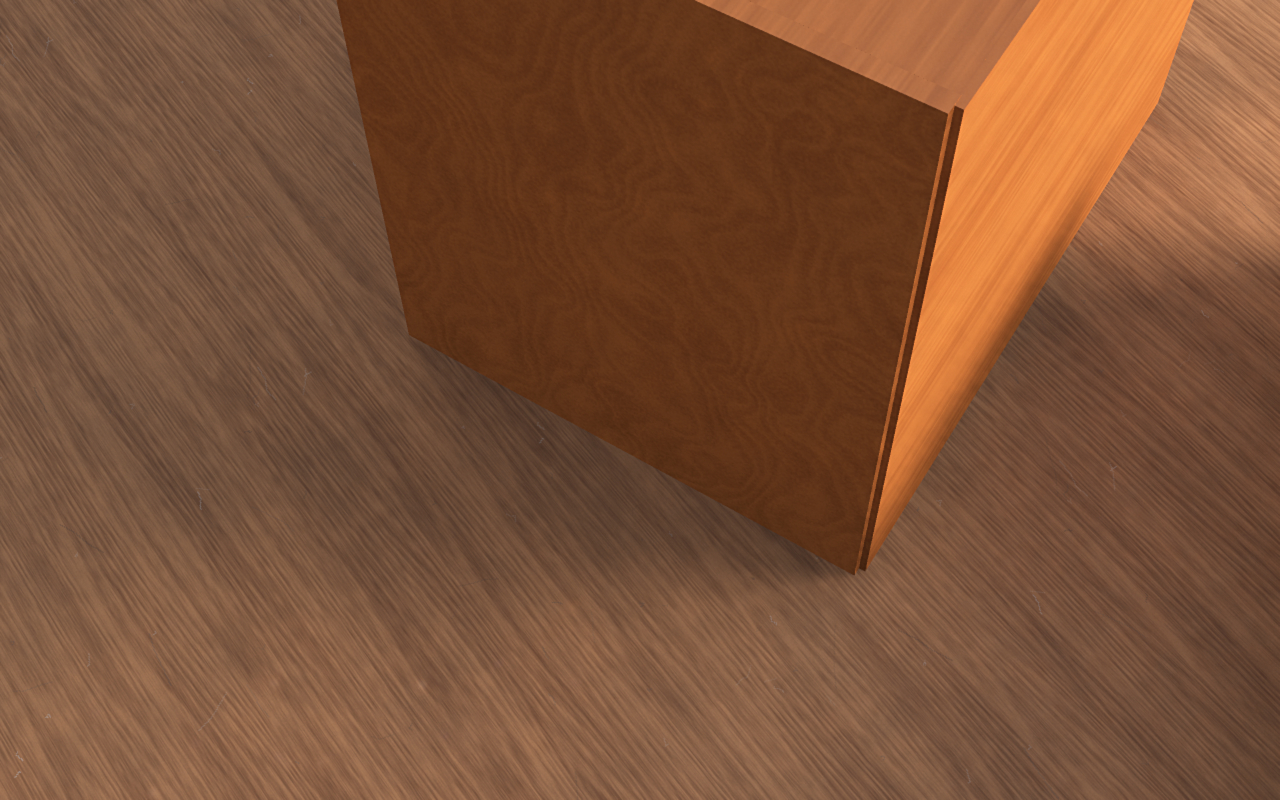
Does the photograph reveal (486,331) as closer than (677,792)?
No

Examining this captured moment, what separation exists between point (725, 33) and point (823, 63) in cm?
3.8

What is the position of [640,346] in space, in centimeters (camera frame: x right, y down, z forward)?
(0.0, -2.4, 81.6)

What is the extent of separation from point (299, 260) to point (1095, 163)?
0.425m

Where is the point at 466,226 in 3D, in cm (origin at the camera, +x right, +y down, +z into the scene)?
(-8.0, -8.0, 82.2)

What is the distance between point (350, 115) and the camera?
102.8cm

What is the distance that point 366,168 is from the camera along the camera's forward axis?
1.007m

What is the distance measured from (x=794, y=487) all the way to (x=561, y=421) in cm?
14.2

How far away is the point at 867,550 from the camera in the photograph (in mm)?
853

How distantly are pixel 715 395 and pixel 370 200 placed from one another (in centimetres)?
28.2

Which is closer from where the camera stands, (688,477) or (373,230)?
(688,477)

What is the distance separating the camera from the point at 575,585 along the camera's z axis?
0.869 metres

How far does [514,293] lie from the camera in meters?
0.845

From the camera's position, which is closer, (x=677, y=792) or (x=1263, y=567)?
(x=677, y=792)

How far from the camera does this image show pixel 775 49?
0.606 m

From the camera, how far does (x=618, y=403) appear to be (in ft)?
2.858

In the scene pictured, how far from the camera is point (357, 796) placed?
814 millimetres

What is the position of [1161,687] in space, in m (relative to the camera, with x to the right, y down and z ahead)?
(0.244, 0.134, 0.837)

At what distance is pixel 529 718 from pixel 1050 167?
0.345 meters

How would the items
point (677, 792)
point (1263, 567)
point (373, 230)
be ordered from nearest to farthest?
1. point (677, 792)
2. point (1263, 567)
3. point (373, 230)

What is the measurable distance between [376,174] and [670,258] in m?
0.168

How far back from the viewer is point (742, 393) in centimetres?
79.6

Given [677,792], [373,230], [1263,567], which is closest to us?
[677,792]
